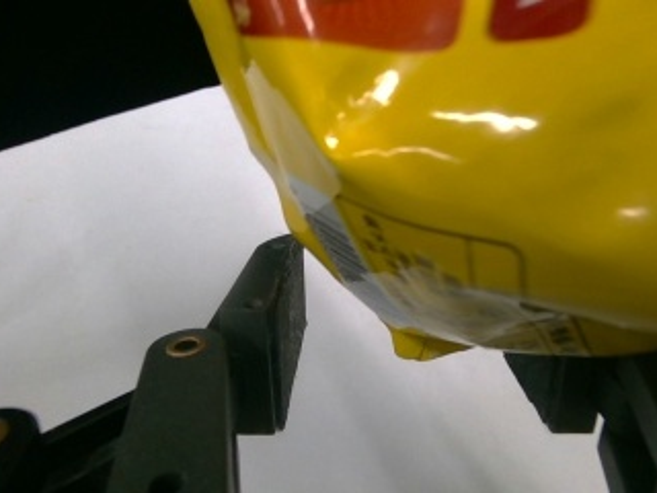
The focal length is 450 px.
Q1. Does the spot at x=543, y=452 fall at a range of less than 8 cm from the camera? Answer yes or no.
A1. no

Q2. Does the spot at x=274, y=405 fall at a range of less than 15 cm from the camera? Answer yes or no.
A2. yes

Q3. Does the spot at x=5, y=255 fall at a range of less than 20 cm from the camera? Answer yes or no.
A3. no

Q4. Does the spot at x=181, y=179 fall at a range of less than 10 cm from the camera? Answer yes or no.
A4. no

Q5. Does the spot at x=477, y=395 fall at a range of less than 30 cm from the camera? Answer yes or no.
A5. yes

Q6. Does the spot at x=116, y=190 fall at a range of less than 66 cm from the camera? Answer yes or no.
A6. yes

